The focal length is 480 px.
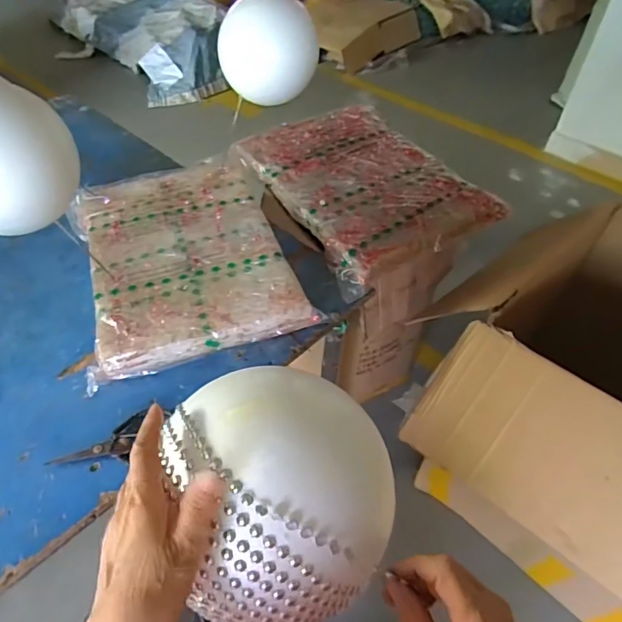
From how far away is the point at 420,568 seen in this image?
298 mm

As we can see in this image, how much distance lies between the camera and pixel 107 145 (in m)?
1.308

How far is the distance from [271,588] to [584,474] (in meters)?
0.686

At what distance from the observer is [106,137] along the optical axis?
4.413 ft

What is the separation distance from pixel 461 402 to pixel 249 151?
2.422 ft

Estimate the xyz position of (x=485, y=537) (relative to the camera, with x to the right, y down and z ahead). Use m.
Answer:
(0.474, 0.615, 1.325)

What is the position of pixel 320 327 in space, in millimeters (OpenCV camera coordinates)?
(16, 29, 869)

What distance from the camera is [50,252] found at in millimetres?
991

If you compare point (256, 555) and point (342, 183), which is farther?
point (342, 183)

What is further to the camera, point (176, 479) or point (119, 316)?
point (119, 316)

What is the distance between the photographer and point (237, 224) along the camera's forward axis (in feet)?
3.210

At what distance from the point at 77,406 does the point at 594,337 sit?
127.0cm

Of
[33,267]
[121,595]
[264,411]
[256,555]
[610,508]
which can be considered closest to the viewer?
[121,595]

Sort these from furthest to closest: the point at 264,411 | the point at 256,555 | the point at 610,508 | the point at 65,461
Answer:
the point at 610,508
the point at 65,461
the point at 264,411
the point at 256,555

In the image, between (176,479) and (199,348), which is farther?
(199,348)

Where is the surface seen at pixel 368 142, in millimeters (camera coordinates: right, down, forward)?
(134, -401, 1174)

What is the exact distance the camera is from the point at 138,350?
75.3 centimetres

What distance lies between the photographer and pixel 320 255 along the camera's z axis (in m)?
1.002

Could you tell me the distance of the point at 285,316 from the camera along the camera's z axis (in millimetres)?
817

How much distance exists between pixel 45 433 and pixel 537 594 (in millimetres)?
1279

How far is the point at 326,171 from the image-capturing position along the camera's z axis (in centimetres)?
108.8

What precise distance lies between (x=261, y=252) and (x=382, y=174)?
34.5 centimetres

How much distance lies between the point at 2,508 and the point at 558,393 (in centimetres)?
85.4
